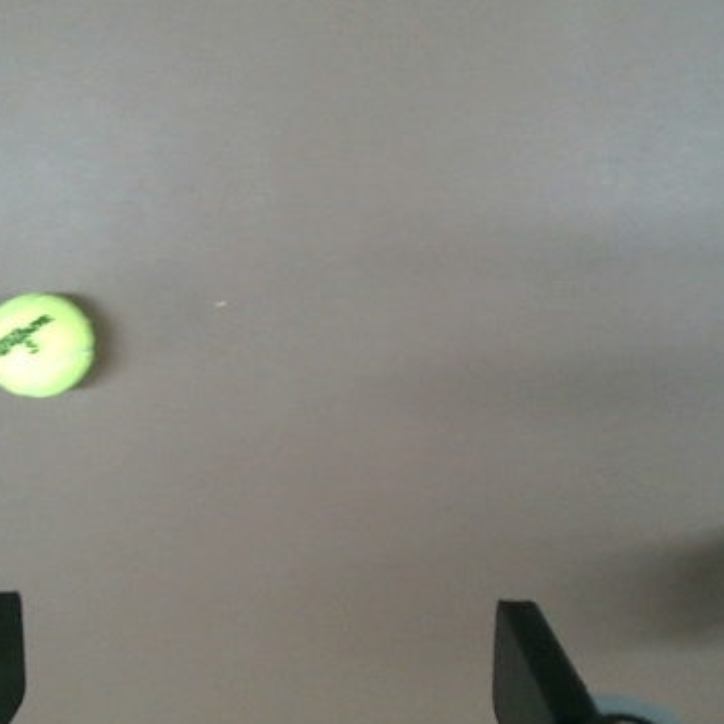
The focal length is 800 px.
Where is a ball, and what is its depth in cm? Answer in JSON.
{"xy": [36, 344], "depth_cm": 50.5}
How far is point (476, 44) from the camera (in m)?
0.541
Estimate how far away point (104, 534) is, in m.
0.588
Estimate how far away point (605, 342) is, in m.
0.574
